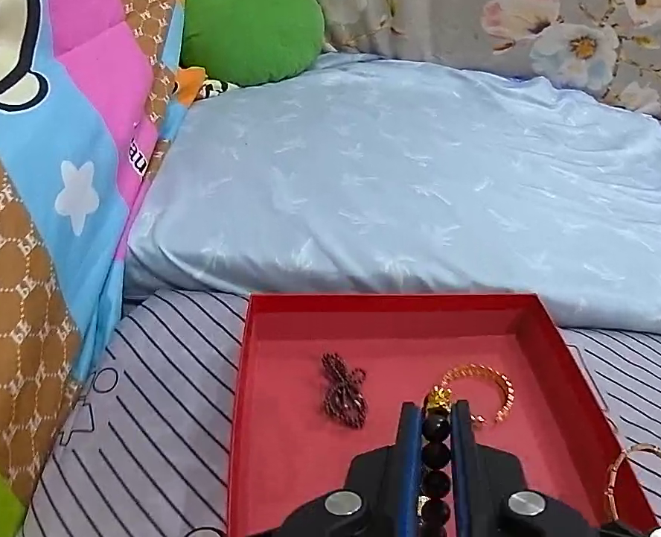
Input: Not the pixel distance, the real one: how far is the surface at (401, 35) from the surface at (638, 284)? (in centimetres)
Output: It's about 82.8 cm.
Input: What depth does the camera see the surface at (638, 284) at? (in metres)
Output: The camera is 0.402 m from the surface at (638, 284).
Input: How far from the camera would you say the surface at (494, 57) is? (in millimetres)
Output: Close to 976 mm.
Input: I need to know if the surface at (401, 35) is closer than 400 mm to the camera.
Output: No
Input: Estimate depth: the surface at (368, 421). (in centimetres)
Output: 31.3 cm from the camera.
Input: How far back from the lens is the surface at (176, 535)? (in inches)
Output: Somewhere near 9.4 in.
